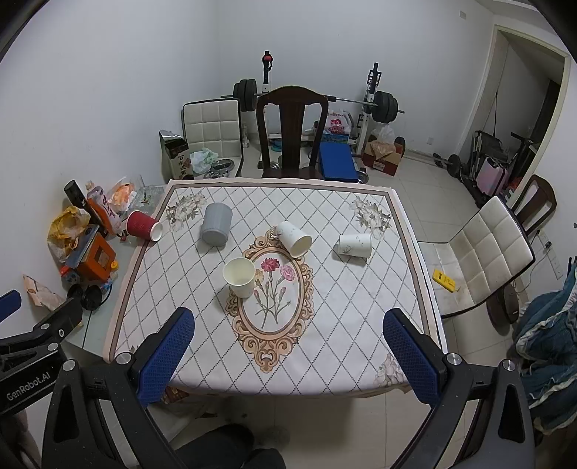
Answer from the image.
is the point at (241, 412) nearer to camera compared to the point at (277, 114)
yes
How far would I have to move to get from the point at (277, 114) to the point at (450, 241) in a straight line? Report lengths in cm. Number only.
209.0
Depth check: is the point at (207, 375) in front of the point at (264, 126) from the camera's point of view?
yes
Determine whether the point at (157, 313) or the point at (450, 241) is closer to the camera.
point at (157, 313)
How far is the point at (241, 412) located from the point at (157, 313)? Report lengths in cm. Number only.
76.1
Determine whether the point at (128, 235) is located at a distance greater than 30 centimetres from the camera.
yes
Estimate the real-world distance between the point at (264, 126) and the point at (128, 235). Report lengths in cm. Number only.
97.5
